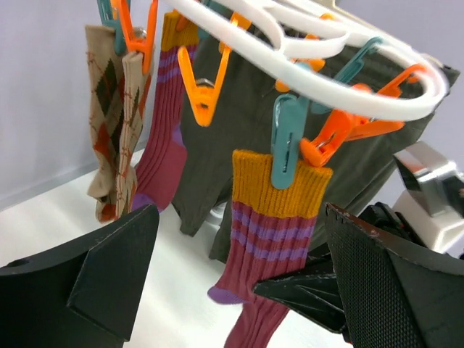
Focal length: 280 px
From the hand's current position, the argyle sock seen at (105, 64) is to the left.
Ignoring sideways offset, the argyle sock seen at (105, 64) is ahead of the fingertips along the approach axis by 5 in.
